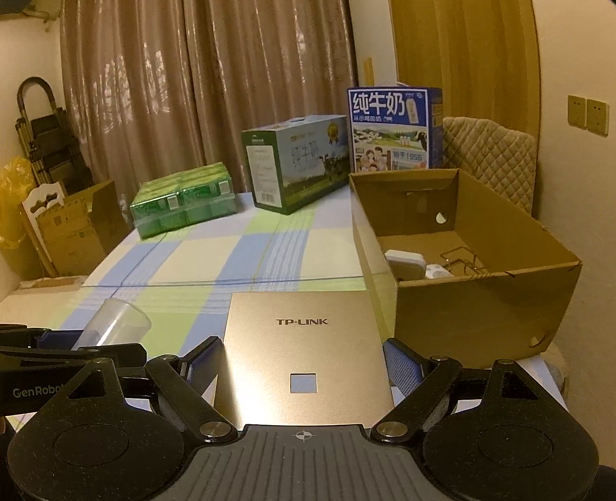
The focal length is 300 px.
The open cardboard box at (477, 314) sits 0.24 m from the camera.
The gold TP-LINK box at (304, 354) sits 0.13 m from the camera.
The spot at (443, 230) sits 0.56 m from the camera.
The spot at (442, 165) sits 0.72 m from the camera.
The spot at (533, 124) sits 0.71 m from the camera.
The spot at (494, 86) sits 0.67 m from the camera.
